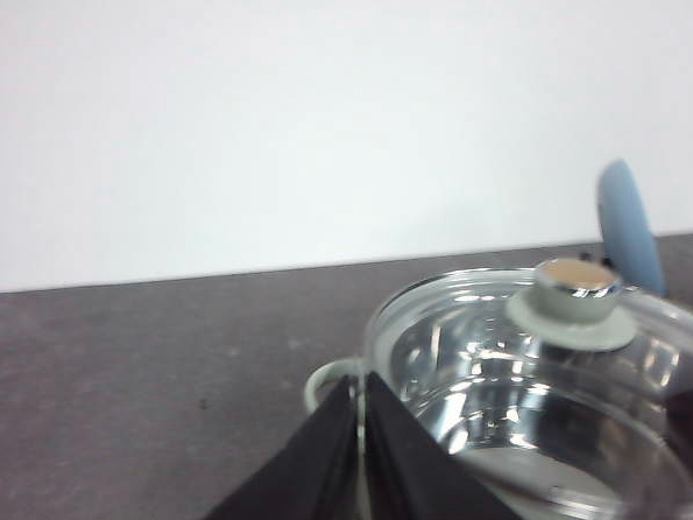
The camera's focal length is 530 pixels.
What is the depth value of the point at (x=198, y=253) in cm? 74.9 cm
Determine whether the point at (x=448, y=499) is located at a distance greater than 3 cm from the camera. Yes
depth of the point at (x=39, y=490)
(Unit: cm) 40.9 cm
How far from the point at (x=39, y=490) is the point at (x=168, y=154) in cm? 41.9 cm
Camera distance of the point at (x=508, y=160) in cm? 79.1 cm
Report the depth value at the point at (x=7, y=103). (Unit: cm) 63.8 cm
